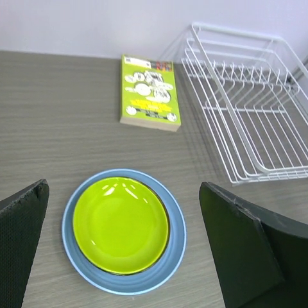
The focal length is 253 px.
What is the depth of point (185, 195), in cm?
48.4
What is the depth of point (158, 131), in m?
0.546
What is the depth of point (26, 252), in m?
0.116
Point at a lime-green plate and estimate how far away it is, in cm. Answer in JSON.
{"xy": [120, 224], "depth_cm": 40.1}
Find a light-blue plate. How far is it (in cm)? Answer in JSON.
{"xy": [118, 287], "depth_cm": 35.2}
